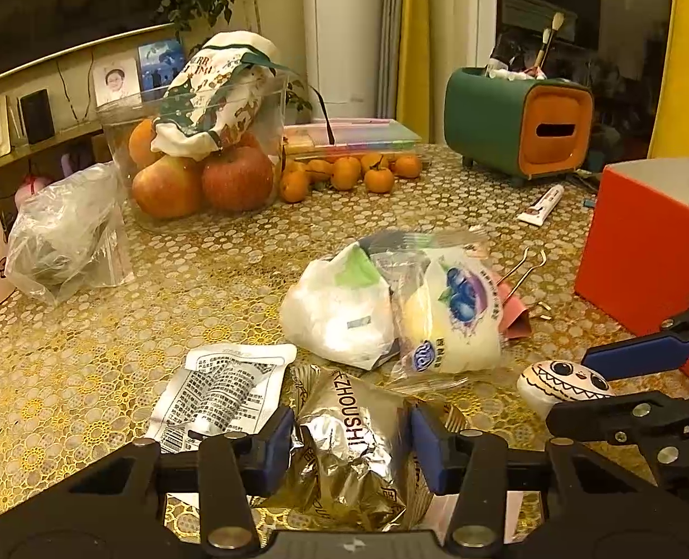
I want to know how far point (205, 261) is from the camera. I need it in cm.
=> It's 36.8 centimetres away.
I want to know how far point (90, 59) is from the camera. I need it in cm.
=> It's 134.4 centimetres away.
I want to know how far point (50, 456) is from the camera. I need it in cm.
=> It's 18.6 centimetres away.
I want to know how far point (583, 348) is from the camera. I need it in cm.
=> It's 25.3 centimetres away.
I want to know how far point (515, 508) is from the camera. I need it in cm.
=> It's 16.1 centimetres away.
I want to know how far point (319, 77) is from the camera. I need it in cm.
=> It's 160.1 centimetres away.
